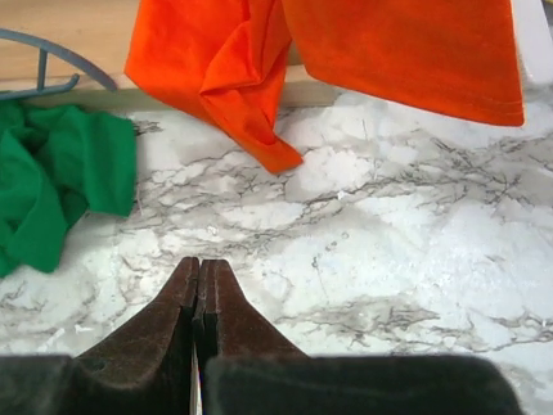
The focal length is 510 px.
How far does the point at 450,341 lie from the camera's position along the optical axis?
429 mm

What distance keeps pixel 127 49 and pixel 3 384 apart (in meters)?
0.54

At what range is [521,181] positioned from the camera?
0.45 m

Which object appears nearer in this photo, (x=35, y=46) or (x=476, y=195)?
(x=476, y=195)

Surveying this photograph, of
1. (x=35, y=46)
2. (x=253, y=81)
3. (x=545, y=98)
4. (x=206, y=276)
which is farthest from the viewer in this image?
(x=35, y=46)

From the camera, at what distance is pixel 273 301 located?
0.45 metres

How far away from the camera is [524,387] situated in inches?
16.35

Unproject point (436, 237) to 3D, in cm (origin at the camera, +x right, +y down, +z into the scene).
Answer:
(13.5, 2.5, 44.7)

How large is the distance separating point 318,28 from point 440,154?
0.24 meters

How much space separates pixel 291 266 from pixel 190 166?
5.41 inches

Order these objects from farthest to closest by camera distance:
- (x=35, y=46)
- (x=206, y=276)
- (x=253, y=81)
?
(x=35, y=46), (x=253, y=81), (x=206, y=276)

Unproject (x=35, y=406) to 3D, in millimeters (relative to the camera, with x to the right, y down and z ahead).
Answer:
(-16, 13, 31)

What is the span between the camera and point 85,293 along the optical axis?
0.47m

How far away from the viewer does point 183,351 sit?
8.3 cm

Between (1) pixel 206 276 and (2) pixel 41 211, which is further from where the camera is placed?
(2) pixel 41 211

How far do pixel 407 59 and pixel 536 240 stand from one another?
0.28m

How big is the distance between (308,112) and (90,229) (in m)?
0.24

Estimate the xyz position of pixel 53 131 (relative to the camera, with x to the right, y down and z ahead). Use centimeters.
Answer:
(-22.1, -7.5, 48.1)

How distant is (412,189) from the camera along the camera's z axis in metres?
0.46

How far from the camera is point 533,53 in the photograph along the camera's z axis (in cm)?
43.1

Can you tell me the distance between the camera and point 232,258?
18.31 inches

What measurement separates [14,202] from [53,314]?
0.12 m

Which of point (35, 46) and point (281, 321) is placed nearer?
point (281, 321)
